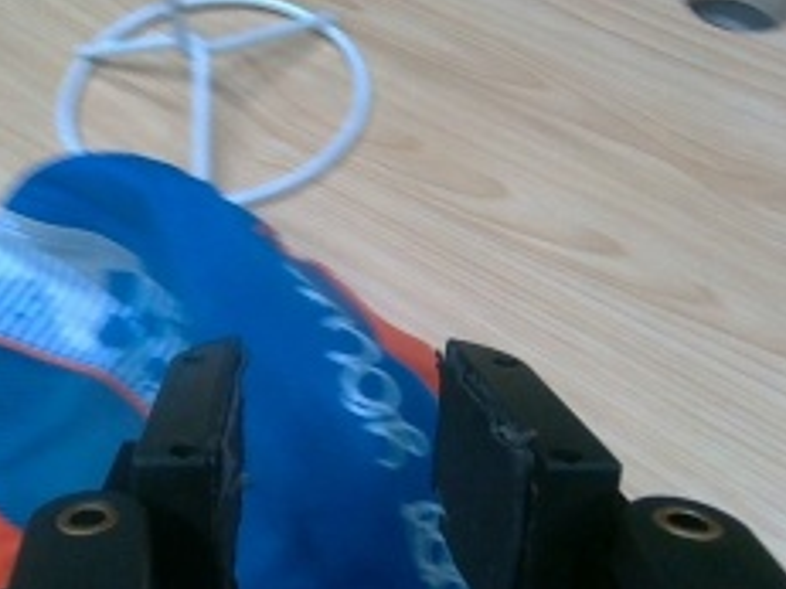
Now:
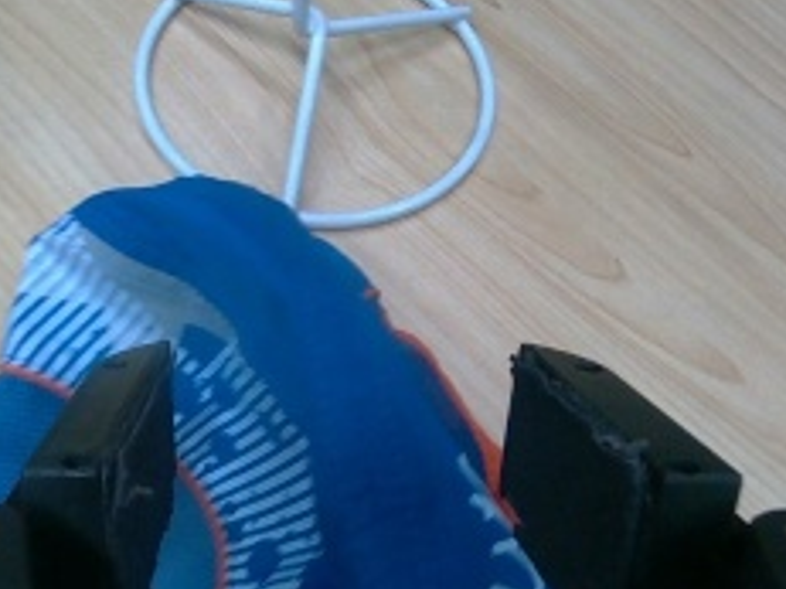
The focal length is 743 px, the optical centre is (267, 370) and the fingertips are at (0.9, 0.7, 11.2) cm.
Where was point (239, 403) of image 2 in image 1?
[165, 335]
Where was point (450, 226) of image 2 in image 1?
[346, 184]
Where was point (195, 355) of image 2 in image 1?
[118, 296]
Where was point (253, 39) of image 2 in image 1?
[157, 78]
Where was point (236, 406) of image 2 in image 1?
[163, 334]
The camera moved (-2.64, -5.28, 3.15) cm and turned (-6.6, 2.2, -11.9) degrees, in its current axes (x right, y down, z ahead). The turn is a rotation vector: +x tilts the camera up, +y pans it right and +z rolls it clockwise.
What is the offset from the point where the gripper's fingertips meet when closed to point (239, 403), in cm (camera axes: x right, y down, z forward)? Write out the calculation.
Same point in image 1: (165, 335)
Lens distortion: small
With the camera's turn undone = (165, 335) rotated by (6.6, -2.2, 11.9) degrees = (153, 225)
Shift in y = 225 - 403 = -178 px
Pixels from centre = 225 - 370 = -145 px
Depth = (focal length * move down - pixels from centre * move ahead) / shift = (743 * (-5.28) - (-145) * 3.15) / (-178) = (-3923.04 - (-456.75)) / (-178) = -3466.29 / (-178) = 19.5 cm
Right of the camera = (x - centre x) * depth / focal length = (239 - 267) * 19.5 / 743 = -0.7 cm
Down from the camera = (y - centre y) * depth / focal length = (403 - 370) * 19.5 / 743 = 0.9 cm
Offset = (right, down, depth) - fingertips = (-0.7, 0.9, 19.5) - (0.9, 0.7, 11.2) = (-1.6, 0.2, 8.3) cm
If I closed now, would that point be between the fingertips? no
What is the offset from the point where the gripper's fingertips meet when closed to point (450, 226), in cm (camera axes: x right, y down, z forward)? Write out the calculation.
Same point in image 1: (346, 184)
Lens distortion: small
With the camera's turn undone = (346, 184) rotated by (6.6, -2.2, 11.9) degrees = (366, 110)
Shift in y = 110 - 226 = -116 px
Pixels from centre = 110 - 370 = -260 px
Depth = (focal length * move down - pixels from centre * move ahead) / shift = (743 * (-5.28) - (-260) * 3.15) / (-116) = (-3923.04 - (-819)) / (-116) = -3104.04 / (-116) = 26.8 cm
Right of the camera = (x - centre x) * depth / focal length = (450 - 267) * 26.8 / 743 = 6.6 cm
Down from the camera = (y - centre y) * depth / focal length = (226 - 370) * 26.8 / 743 = -5.2 cm
Offset = (right, down, depth) - fingertips = (6.6, -5.2, 26.8) - (0.9, 0.7, 11.2) = (5.7, -5.9, 15.6) cm
If I closed now, would that point be between the fingertips? no
